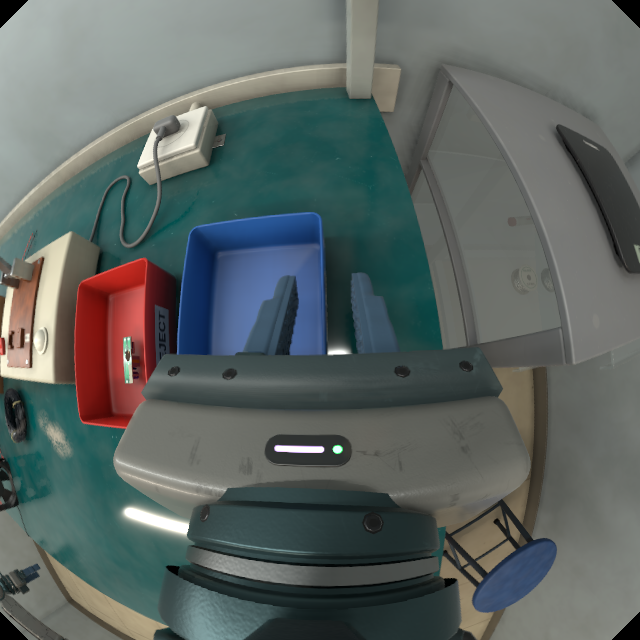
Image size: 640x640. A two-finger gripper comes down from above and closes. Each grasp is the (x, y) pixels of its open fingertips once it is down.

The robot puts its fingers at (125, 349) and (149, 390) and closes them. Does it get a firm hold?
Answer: No

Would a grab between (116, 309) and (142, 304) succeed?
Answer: No

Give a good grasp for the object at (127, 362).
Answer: [[121, 362], [151, 346]]

